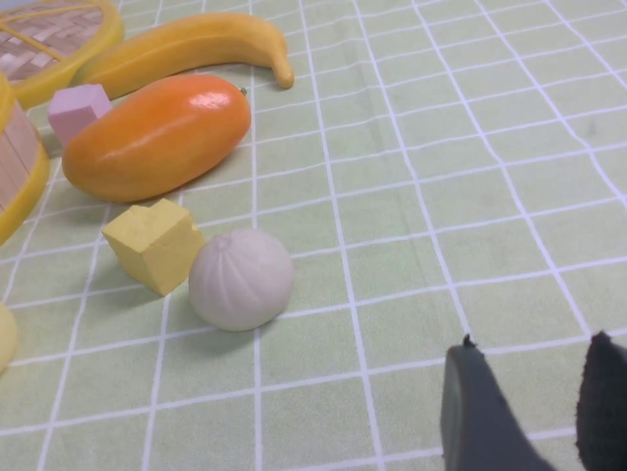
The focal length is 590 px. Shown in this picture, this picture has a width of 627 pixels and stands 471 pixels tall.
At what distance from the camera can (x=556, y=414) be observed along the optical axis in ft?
0.768

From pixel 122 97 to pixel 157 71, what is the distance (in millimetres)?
37

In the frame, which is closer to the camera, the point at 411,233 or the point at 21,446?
the point at 21,446

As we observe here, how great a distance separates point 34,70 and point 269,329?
37.0 centimetres

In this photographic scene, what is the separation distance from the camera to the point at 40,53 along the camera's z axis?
1.737ft

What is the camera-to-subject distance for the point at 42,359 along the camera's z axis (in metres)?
0.298

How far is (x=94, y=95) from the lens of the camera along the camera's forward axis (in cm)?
42.6

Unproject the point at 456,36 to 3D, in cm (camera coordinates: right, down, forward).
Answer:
(11.1, -15.4, 47.0)

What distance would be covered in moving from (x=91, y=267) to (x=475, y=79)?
0.285 m

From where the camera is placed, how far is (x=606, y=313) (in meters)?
0.264

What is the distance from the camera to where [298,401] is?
257 mm

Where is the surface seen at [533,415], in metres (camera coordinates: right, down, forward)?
(0.086, 0.071, 0.235)

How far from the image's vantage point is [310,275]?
0.310 meters

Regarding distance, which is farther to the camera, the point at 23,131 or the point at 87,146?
the point at 23,131

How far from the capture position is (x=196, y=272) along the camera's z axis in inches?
10.77

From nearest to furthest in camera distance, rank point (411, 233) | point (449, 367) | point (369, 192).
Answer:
point (449, 367) → point (411, 233) → point (369, 192)

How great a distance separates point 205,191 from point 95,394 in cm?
15.1

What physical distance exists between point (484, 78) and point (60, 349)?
32.1 cm

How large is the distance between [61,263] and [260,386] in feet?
0.531

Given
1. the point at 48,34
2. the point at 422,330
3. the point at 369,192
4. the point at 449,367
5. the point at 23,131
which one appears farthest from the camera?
the point at 48,34

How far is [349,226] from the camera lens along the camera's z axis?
332 millimetres

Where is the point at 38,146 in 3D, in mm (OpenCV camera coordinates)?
(-198, -64, 425)

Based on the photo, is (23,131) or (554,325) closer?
(554,325)
